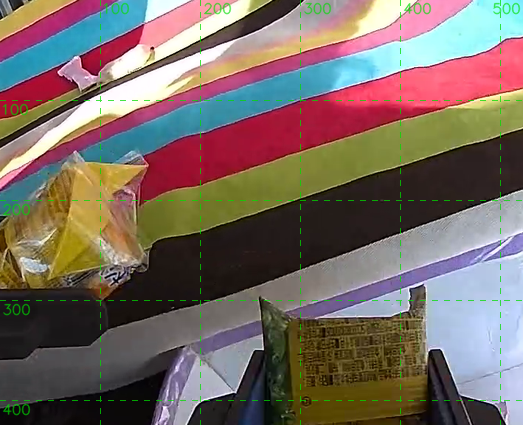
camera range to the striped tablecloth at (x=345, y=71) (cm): 32.4
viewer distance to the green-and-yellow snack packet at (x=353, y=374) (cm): 9.9
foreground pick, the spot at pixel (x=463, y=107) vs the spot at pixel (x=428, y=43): spot at pixel (x=463, y=107)
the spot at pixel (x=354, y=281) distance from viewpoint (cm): 18.1
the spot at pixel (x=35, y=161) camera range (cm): 42.4
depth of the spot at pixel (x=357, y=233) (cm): 18.6
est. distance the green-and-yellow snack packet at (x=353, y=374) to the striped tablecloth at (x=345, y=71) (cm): 26.9
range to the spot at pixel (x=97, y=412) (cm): 20.9
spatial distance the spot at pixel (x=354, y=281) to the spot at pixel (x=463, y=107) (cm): 12.9
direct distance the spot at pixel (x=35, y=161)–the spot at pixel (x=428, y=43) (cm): 38.1
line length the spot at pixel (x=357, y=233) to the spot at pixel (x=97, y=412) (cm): 15.9
